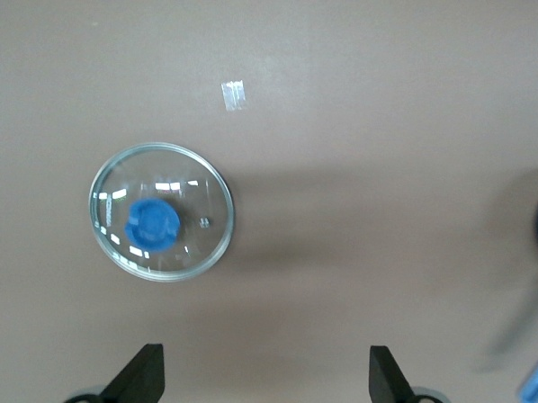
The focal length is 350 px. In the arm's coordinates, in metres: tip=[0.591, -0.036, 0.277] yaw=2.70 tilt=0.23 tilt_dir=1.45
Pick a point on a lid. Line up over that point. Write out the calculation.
Lid: pixel (163, 207)
Going straight down, the gripper lands at: (265, 201)
Error right in the image ≈ -0.114 m
Error up in the image ≈ 0.009 m
Image right, in the arm's axes = (cos(yaw), sin(yaw)) = (cos(2.70), sin(2.70)) = (-0.904, 0.427)
Image up, in the arm's axes = (-sin(yaw), cos(yaw)) = (-0.427, -0.904)
Move = error right * image right + error up * image up = -0.114 * (-0.904, 0.427) + 0.009 * (-0.427, -0.904) = (0.099, -0.057) m
Goal = tip + move = (0.591, -0.036) + (0.099, -0.057) = (0.690, -0.093) m
Length of the move = sqrt(0.099^2 + (-0.057)^2) = 0.114 m
Lined up already (within 0.02 m)? 0.114 >= 0.02, so no
